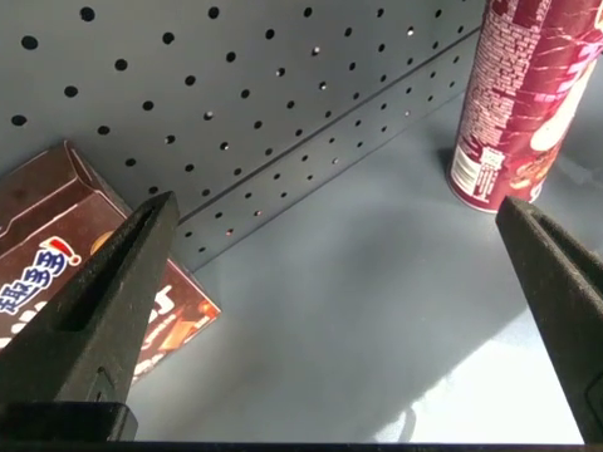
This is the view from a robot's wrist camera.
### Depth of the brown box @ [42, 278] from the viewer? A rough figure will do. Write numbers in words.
eighteen centimetres

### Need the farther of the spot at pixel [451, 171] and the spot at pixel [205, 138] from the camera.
the spot at pixel [451, 171]

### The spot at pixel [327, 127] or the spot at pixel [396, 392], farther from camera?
the spot at pixel [327, 127]

